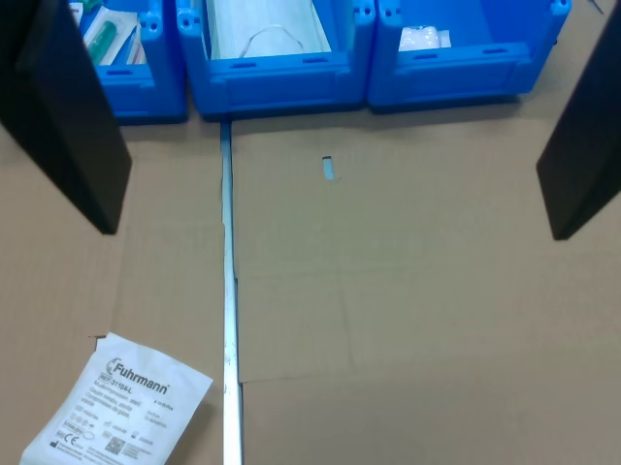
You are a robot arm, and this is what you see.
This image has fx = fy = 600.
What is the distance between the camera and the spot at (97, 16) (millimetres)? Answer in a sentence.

The range from the camera to the spot at (97, 16) is 601 mm.

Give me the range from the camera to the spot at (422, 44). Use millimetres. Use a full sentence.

The distance between the camera and the spot at (422, 44) comes out to 571 mm.

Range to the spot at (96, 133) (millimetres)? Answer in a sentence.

The spot at (96, 133) lies at roughly 105 mm from the camera.

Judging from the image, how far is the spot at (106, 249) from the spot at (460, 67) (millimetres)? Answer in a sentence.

The direct distance between the spot at (106, 249) and the spot at (460, 67) works out to 321 mm.

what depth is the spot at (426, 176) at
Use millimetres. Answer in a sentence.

In camera coordinates, the spot at (426, 176) has a depth of 497 mm.

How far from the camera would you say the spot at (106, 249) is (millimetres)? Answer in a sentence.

The camera sees the spot at (106, 249) at a depth of 448 mm.

